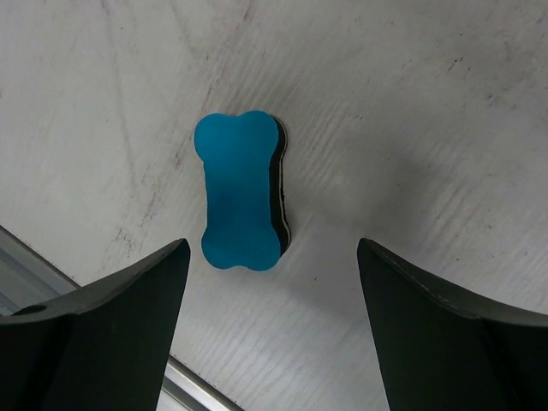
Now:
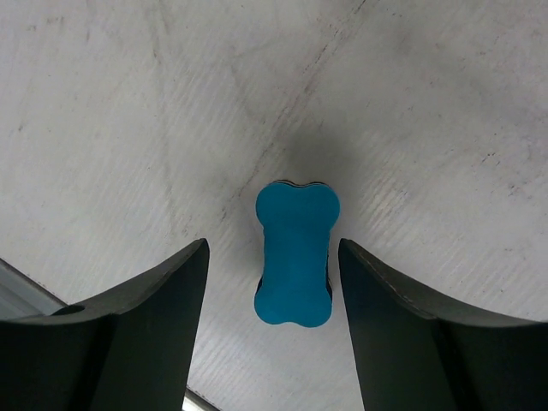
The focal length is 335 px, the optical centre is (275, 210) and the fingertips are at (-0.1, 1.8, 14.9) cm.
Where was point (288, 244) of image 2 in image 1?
[228, 179]
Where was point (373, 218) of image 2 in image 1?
[328, 150]
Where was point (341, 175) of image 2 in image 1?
[290, 105]
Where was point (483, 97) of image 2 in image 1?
out of view
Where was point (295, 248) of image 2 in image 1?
[236, 183]
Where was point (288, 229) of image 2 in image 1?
[227, 163]
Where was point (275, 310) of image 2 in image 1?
[223, 253]
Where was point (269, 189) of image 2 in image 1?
[204, 122]
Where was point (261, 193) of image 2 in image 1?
[197, 126]
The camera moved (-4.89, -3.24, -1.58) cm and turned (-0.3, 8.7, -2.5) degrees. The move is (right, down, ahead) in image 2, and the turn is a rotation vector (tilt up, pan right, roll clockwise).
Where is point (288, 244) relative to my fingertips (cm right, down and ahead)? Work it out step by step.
Same point in image 1: (228, 179)
Lens distortion: small
With the camera's turn undone = (228, 179) rotated by (0.3, -8.7, 2.5) degrees = (176, 173)
Parallax in x = 176 - 288 = -112 px
Pixels from centre = 176 - 275 = -99 px
Depth = (focal length × move right - pixels from centre × move ahead) / parallax = (335 × (-4.89) - (-99) × (-1.58)) / (-112) = (-1638.15 - 156.42) / (-112) = -1794.57 / (-112) = 16.0 cm
Right of the camera = (x - centre x) × depth / focal length = (288 - 275) × 16.0 / 335 = 0.6 cm
Down from the camera = (y - centre y) × depth / focal length = (244 - 210) × 16.0 / 335 = 1.6 cm
From the fingertips = (right, down, depth) - fingertips = (0.6, 1.6, 16.0) - (-0.1, 1.8, 14.9) = (0.7, -0.2, 1.1) cm
Is that point where the fingertips would close? maybe
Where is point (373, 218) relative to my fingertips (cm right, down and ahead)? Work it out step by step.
Same point in image 1: (328, 150)
Lens distortion: small
With the camera's turn undone = (328, 150) rotated by (0.3, -8.7, 2.5) degrees = (279, 150)
Parallax in x = 279 - 373 = -94 px
Pixels from centre = 279 - 275 = 4 px
Depth = (focal length × move right - pixels from centre × move ahead) / parallax = (335 × (-4.89) - 4 × (-1.58)) / (-94) = (-1638.15 - (-6.32)) / (-94) = -1631.83 / (-94) = 17.4 cm
Right of the camera = (x - centre x) × depth / focal length = (373 - 275) × 17.4 / 335 = 5.1 cm
Down from the camera = (y - centre y) × depth / focal length = (218 - 210) × 17.4 / 335 = 0.4 cm
From the fingertips = (right, down, depth) - fingertips = (5.1, 0.4, 17.4) - (-0.1, 1.8, 14.9) = (5.2, -1.4, 2.5) cm
Is that point where the fingertips would close? no
